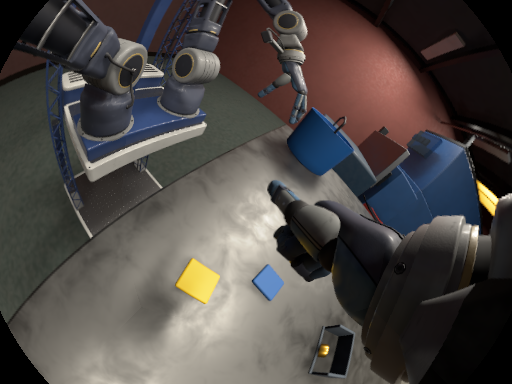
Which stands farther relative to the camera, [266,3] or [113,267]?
[266,3]

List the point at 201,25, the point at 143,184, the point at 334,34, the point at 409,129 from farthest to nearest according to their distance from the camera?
1. the point at 409,129
2. the point at 334,34
3. the point at 143,184
4. the point at 201,25

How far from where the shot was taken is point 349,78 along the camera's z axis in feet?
10.210

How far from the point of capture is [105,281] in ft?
0.503

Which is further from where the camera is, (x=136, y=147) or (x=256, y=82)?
(x=256, y=82)

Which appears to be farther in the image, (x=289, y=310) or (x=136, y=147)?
(x=136, y=147)

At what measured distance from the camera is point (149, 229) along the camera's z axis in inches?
9.76

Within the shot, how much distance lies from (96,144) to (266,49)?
16.563 ft

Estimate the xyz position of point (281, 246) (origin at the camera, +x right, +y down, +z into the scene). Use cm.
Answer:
(1.7, 3.7, 11.2)

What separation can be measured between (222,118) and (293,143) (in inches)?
81.34

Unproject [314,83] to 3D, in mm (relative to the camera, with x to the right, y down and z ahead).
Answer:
(1493, -2770, 3554)

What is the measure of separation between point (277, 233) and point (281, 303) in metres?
0.268

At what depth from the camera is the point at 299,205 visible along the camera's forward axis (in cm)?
10.0

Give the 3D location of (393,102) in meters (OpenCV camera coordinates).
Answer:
(3.461, -2.253, 2.864)

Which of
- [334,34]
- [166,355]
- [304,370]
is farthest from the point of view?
[334,34]

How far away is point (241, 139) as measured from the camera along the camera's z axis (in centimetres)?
241.6

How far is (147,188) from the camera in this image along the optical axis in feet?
3.160

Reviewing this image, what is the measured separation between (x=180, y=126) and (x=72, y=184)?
2.988ft

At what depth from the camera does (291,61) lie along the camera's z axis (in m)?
0.292

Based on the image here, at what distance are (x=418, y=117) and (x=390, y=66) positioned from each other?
149.3cm

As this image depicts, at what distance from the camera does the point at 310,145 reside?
730mm

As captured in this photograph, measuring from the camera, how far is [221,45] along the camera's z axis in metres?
3.818

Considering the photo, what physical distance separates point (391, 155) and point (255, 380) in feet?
5.706
